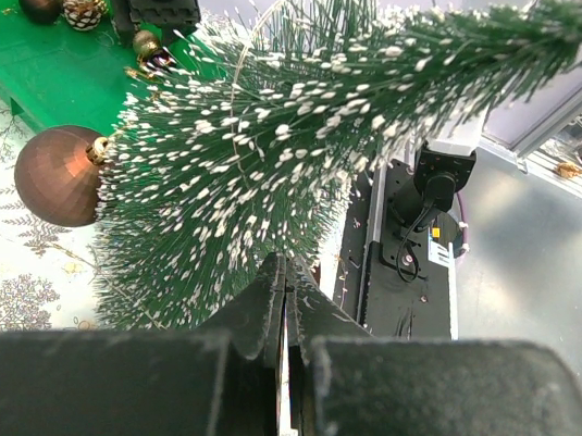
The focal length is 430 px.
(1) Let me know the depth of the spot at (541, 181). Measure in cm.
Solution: 82.0 cm
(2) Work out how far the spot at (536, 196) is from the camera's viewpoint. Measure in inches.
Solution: 30.9 in
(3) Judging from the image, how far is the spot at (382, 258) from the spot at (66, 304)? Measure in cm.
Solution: 36.1 cm
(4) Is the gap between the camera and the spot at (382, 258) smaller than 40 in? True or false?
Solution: True
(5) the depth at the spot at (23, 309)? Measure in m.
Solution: 0.368 m
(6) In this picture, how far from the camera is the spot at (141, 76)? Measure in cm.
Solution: 56.9 cm
